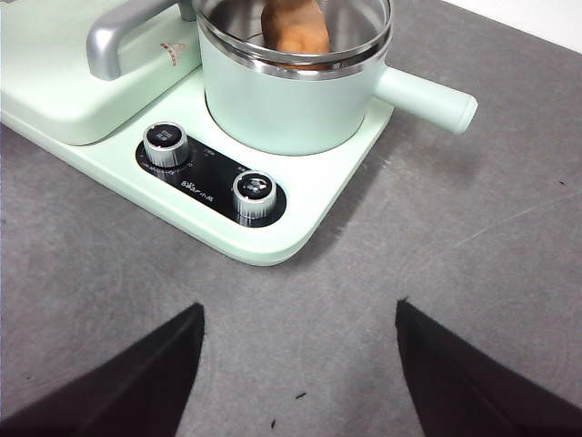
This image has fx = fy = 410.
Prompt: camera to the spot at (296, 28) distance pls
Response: 32.3 centimeters

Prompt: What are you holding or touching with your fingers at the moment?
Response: Nothing that I can see.

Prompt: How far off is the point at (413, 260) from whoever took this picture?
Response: 37.7 centimeters

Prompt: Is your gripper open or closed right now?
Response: My gripper is open, with a wide gap between its two fingers.

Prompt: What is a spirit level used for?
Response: Checking whether a surface is level or plumb.

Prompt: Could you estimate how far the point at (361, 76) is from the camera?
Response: 31.2 centimeters

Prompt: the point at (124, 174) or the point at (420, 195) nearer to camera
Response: the point at (124, 174)

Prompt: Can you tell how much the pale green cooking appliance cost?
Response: No, I can't tell its price from a photo.

